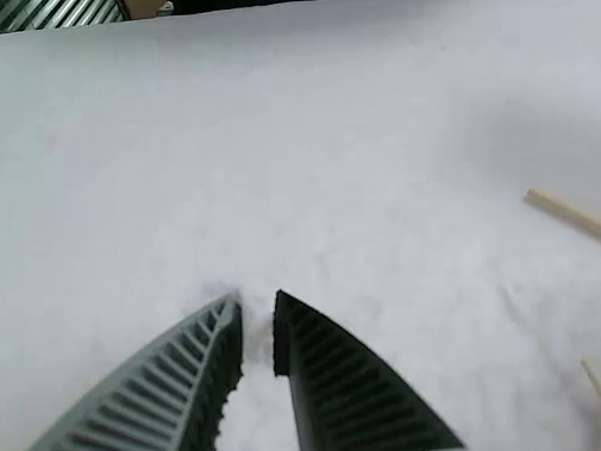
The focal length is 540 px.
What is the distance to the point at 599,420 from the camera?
0.188 metres

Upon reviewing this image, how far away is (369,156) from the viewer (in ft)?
0.959

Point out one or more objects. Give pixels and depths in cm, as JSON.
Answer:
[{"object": "table", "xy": [249, 154], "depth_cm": 30.9}]

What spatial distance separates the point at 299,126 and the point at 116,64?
17.9 centimetres

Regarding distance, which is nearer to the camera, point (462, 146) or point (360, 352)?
point (360, 352)

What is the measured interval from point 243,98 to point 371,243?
15.2 centimetres

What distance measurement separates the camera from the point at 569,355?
204mm

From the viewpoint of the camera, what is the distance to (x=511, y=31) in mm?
358

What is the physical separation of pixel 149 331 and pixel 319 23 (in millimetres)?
275

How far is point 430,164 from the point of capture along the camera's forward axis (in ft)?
0.923

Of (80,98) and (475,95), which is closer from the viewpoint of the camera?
(475,95)

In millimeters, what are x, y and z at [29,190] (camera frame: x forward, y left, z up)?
(314, 162, 21)

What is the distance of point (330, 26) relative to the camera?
399mm

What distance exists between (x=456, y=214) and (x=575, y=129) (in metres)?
0.088

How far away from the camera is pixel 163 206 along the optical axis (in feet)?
0.944

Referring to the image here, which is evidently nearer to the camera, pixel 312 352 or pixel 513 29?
pixel 312 352

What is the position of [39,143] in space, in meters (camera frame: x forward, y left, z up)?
(0.347, 0.172, 0.054)

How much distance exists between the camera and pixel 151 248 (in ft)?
0.882
